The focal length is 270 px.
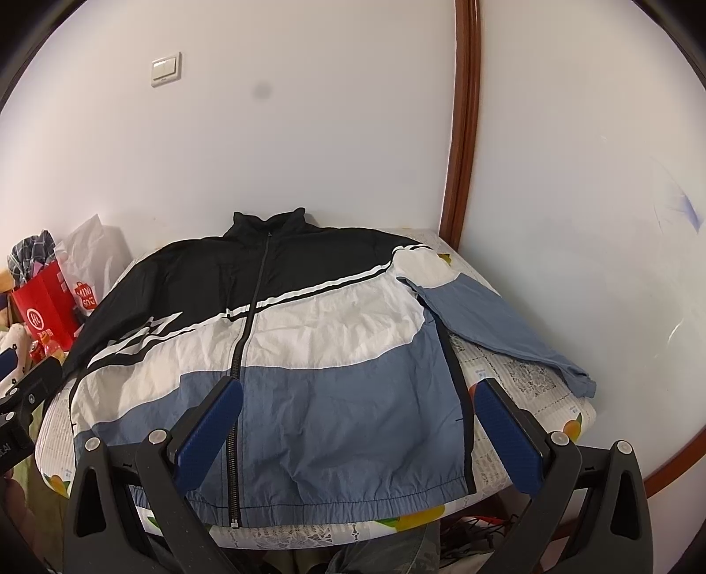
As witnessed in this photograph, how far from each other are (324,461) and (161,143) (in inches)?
30.76

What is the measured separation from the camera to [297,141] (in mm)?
589

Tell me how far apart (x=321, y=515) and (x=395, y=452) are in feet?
0.332

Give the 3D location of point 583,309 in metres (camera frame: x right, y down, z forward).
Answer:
(0.424, 0.016, 0.382)

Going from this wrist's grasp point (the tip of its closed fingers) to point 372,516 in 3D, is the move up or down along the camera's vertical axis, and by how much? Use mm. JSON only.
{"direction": "down", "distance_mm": 165}

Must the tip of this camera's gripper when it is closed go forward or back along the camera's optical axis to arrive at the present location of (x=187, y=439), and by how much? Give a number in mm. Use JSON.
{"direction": "back", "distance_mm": 67}

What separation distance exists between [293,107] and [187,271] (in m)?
0.466

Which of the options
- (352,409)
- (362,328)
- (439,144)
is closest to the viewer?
(352,409)

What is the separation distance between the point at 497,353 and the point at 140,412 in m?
0.523

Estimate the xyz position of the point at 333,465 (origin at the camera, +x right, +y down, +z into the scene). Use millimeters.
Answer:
(-24, 159, 228)

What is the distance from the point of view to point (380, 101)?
567 millimetres

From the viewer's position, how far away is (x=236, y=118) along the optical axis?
513 millimetres

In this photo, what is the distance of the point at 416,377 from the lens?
0.333 meters

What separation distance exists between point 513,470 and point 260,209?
2.428 feet

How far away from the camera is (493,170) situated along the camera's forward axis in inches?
22.72

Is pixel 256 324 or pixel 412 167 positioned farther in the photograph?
pixel 412 167

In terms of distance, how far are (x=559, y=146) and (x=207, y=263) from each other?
30.87 inches

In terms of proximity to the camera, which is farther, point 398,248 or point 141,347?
point 398,248

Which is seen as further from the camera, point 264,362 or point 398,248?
point 398,248

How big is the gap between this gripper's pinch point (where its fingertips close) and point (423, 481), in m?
0.181

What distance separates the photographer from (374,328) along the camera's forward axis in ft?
1.326

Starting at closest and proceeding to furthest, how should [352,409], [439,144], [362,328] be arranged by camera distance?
1. [352,409]
2. [362,328]
3. [439,144]

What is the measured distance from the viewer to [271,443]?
9.43 inches

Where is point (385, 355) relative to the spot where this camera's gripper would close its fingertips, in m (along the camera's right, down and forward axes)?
(0.036, 0.038, 0.232)

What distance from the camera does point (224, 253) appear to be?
0.578 meters

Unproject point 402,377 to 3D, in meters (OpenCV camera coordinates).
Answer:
(0.055, 0.096, 0.329)

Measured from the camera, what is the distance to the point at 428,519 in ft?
0.654
